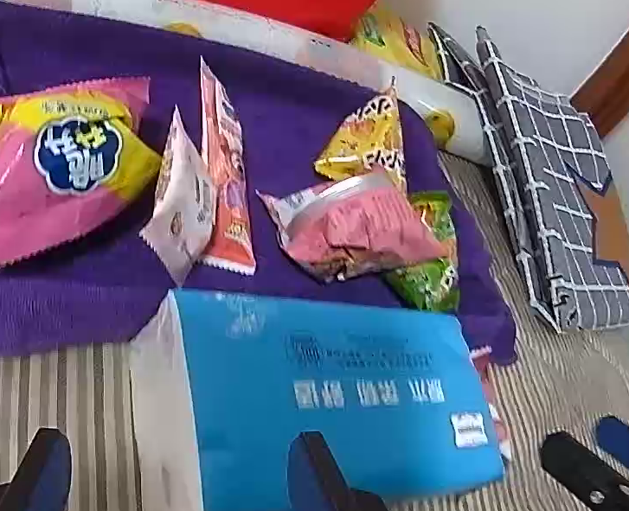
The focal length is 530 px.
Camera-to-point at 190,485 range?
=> about 15.3 centimetres
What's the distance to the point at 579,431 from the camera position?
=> about 39.3 centimetres
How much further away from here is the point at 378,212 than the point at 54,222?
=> about 7.8 centimetres
